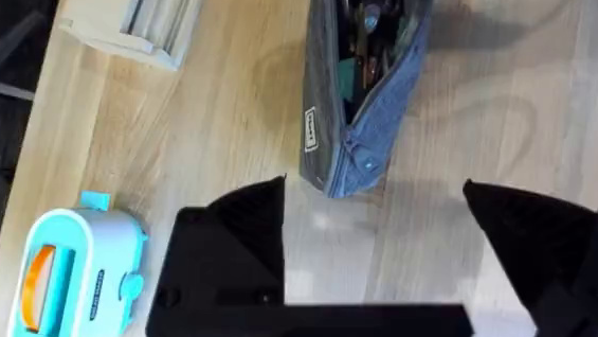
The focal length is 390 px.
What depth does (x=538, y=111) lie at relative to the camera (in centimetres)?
35.3

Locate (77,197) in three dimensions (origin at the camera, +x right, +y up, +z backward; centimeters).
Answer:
(-24.5, -3.2, -41.9)

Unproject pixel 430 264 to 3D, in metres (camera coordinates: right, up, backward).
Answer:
(0.118, -0.086, -0.351)

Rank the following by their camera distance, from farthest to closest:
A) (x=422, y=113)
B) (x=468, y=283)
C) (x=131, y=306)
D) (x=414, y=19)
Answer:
1. (x=131, y=306)
2. (x=422, y=113)
3. (x=468, y=283)
4. (x=414, y=19)

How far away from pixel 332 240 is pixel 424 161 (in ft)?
0.37

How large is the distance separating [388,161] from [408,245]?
79 millimetres

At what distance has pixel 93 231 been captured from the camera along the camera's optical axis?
33.5 cm

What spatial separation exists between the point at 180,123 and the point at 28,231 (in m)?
0.21

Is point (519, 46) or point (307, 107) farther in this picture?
point (519, 46)

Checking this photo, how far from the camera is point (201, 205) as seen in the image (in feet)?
1.28

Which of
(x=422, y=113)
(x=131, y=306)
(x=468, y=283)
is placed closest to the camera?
(x=468, y=283)

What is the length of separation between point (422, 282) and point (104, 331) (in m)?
0.30

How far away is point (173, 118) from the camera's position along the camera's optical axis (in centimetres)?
41.3

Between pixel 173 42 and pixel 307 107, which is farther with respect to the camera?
pixel 173 42

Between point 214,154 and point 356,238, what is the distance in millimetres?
167

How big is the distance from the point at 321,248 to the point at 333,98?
0.15m

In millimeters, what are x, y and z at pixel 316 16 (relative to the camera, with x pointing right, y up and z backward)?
(14, 119, -305)

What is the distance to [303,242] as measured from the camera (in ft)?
1.22

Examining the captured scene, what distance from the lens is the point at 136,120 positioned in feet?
1.38

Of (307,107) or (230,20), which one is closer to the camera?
(307,107)

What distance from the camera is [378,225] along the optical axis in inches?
14.28

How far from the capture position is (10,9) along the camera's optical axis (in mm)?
1496

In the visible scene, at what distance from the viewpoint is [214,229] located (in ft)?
0.43
